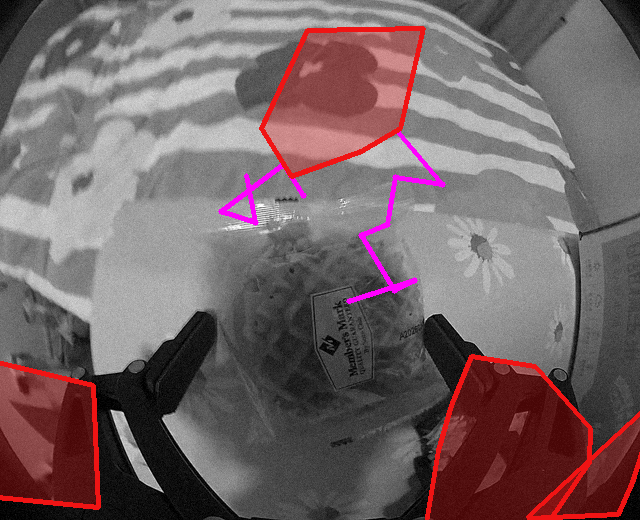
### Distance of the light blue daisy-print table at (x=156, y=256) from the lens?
It's about 116 mm away.

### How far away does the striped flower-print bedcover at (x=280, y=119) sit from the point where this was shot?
Approximately 345 mm.

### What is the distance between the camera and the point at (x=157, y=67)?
Around 358 mm.

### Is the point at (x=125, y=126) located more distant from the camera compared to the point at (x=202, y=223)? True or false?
True

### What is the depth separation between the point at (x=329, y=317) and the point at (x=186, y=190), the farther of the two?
It's 187 mm farther away.

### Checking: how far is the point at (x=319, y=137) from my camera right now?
That's 349 mm.

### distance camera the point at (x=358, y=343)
Somewhere near 92 mm.

